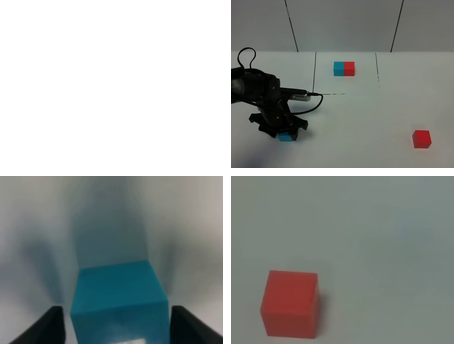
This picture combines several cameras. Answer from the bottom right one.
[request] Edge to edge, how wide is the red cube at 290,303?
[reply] about 3.9 cm
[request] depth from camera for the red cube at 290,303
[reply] about 32.4 cm
